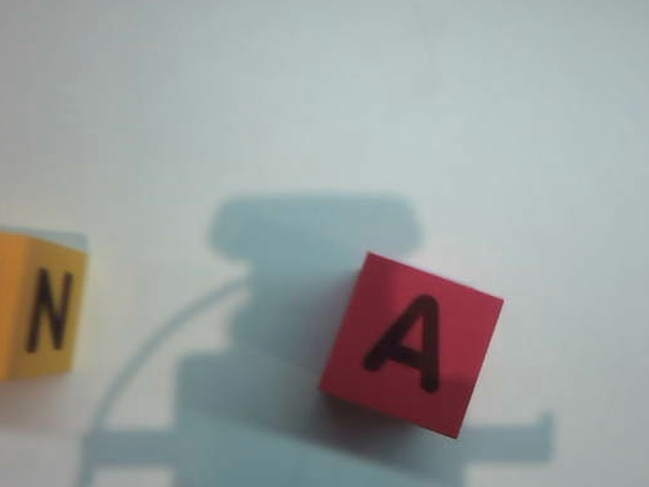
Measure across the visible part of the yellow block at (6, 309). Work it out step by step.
True span ≈ 4.9 cm
Edge pixels: (1, 378), (12, 234)
Span in pixels = √((12 - 1)² + (378 - 234)²) = 144 px
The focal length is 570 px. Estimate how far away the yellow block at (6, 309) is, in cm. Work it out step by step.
Depth = focal length · true span / span in pixels = 570 · 4.9 / 144 = 19.4 cm
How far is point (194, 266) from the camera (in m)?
0.25
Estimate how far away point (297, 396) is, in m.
0.25
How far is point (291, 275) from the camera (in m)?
0.25
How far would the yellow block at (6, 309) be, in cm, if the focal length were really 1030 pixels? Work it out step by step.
Depth = focal length · true span / span in pixels = 1030 · 4.9 / 144 = 35.0 cm
